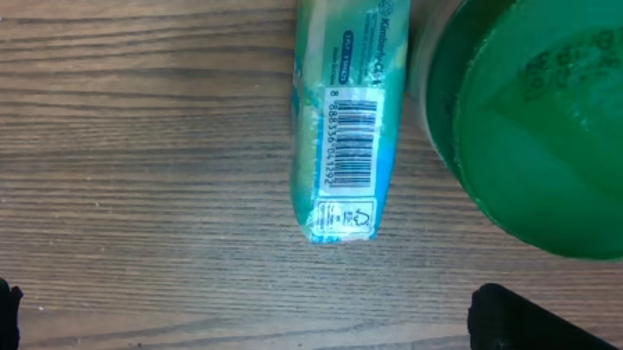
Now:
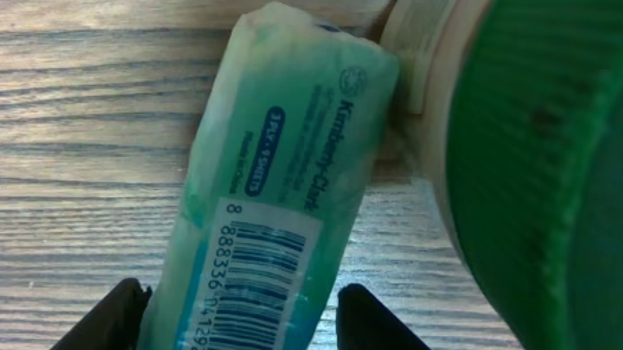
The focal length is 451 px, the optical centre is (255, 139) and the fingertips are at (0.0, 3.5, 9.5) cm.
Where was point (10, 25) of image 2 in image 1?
out of view
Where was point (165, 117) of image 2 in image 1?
[247, 49]
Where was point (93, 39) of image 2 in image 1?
out of view
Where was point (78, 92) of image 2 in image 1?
[187, 32]
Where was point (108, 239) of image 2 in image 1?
[204, 137]
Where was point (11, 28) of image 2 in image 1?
out of view
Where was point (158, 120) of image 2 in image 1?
[242, 51]
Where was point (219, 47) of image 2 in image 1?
[290, 0]
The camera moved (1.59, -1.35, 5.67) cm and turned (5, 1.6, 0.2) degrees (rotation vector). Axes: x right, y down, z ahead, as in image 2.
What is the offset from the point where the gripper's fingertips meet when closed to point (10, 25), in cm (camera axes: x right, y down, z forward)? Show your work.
Match in image 1: out of view, so can't triangulate
Depth ≈ 11.7 cm
Right of the camera = (x − centre x) × depth ÷ focal length = (10 − 255) × 11.7 ÷ 451 = -6.4 cm
Down from the camera = (y − centre y) × depth ÷ focal length = (25 − 139) × 11.7 ÷ 451 = -3.0 cm
From the fingertips = (right, down, depth) − fingertips = (-6.4, -3.0, 11.7) − (0.0, 3.5, 9.5) = (-6.4, -6.5, 2.2) cm
Between the fingers? no
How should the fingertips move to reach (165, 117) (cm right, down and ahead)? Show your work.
Match in image 1: (247, 49)
Lens distortion: small
With the camera's turn undone = (247, 49) rotated by (-5, -1.6, -0.2) degrees = (234, 89)
Parallax in x = 234 − 165 = 69 px
Pixels from centre = 234 − 255 = -21 px
Depth = (focal length × move right − pixels from centre × move ahead) ÷ parallax = (451 × 1.59 − (-21) × 5.67) ÷ 69 = (717.09 − (-119.07)) ÷ 69 = 836.16 ÷ 69 = 12.1 cm
Right of the camera = (x − centre x) × depth ÷ focal length = (165 − 255) × 12.1 ÷ 451 = -2.4 cm
Down from the camera = (y − centre y) × depth ÷ focal length = (117 − 139) × 12.1 ÷ 451 = -0.6 cm
From the fingertips = (right, down, depth) − fingertips = (-2.4, -0.6, 12.1) − (0.0, 3.5, 9.5) = (-2.4, -4.1, 2.6) cm
Between the fingers? no
